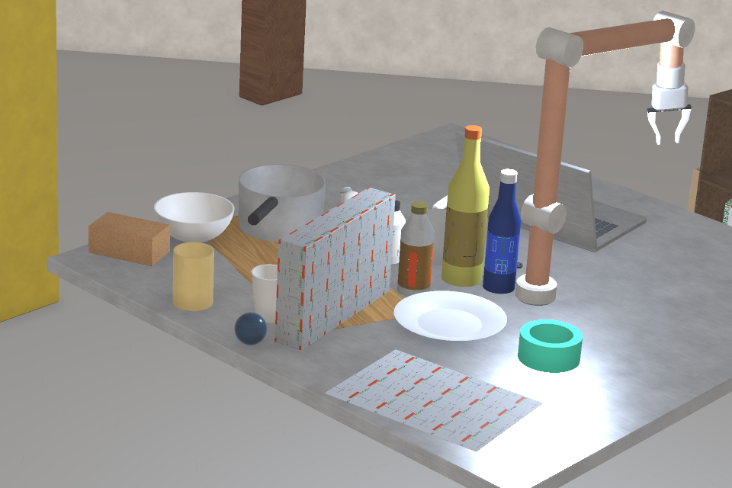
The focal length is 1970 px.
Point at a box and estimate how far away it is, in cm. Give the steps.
Position in the image: (129, 239)
Endpoints: (124, 259), (133, 217)
Span in pixels = sqrt((133 - 124)**2 + (259 - 217)**2) = 43 px
Actual span ~ 8.5 cm
Distance = focal length * actual span / span in pixels = 1970 * 8.5 / 43 = 389.4 cm
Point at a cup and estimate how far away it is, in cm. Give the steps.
Position in the image: (265, 290)
Endpoints: (264, 264), (264, 319)
Span in pixels = 319 - 264 = 55 px
Actual span ~ 9.8 cm
Distance = focal length * actual span / span in pixels = 1970 * 9.8 / 55 = 351.0 cm
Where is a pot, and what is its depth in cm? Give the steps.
Position in the image: (278, 200)
Endpoints: (239, 202), (323, 202)
Span in pixels = 323 - 239 = 84 px
Actual span ~ 16.4 cm
Distance = focal length * actual span / span in pixels = 1970 * 16.4 / 84 = 384.6 cm
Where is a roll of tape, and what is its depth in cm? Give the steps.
Position in the image: (550, 346)
Endpoints: (519, 342), (580, 349)
Span in pixels = sqrt((580 - 519)**2 + (349 - 342)**2) = 61 px
Actual span ~ 10.5 cm
Distance = focal length * actual span / span in pixels = 1970 * 10.5 / 61 = 339.1 cm
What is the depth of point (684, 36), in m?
3.686
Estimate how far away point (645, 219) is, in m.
3.981
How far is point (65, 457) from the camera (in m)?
4.359
